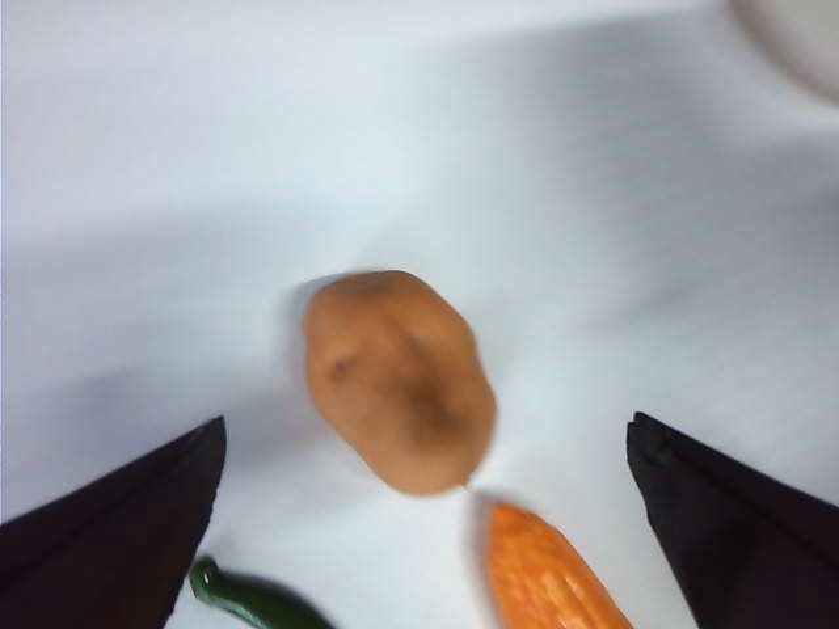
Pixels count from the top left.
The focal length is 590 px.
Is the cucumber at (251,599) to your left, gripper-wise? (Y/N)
Y
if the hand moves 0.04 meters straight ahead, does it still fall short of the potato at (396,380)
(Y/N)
Y
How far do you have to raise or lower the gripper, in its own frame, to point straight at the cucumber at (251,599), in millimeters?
down: 109 millimeters
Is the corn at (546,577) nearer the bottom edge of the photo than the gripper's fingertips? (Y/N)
Y
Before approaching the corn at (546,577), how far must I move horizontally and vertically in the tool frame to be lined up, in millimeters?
right: 43 millimeters, then down: 98 millimeters
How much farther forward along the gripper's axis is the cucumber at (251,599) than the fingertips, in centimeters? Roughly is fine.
6 centimeters
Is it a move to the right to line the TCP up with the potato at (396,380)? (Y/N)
N
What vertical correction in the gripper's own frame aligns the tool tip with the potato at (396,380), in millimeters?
down: 25 millimeters
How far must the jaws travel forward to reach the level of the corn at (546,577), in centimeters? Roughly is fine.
6 centimeters
